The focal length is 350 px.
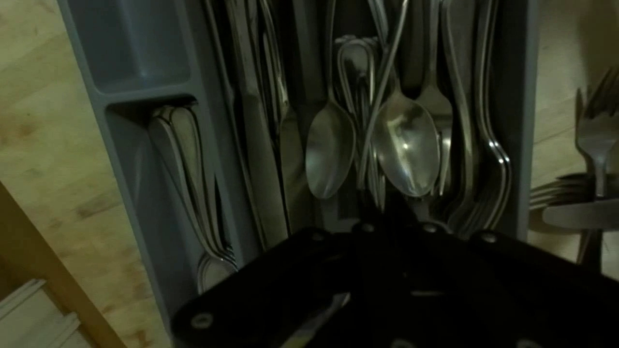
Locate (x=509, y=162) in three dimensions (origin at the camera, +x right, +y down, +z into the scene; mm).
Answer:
(121, -8, 218)

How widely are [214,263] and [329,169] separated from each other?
0.11 m

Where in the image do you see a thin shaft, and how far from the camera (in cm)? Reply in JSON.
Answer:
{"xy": [372, 123], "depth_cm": 22.1}

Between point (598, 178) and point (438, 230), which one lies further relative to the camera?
point (598, 178)

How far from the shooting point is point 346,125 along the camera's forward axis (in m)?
0.23

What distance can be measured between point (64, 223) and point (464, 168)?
0.32 metres

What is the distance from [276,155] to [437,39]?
0.13 metres

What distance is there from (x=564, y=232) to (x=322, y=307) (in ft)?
0.76

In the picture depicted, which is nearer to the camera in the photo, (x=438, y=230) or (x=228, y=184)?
(x=438, y=230)

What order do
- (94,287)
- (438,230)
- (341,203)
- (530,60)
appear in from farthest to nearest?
(94,287) → (341,203) → (530,60) → (438,230)

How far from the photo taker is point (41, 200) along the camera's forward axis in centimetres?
29.0

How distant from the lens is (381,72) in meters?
0.22

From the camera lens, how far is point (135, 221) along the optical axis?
0.24 metres

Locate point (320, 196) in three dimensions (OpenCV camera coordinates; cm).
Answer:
(0.5, 1.5, 24.3)

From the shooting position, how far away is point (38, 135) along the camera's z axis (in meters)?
0.27

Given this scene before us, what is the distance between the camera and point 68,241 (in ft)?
0.99

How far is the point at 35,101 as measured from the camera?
10.43 inches

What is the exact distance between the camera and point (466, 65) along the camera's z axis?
0.21m
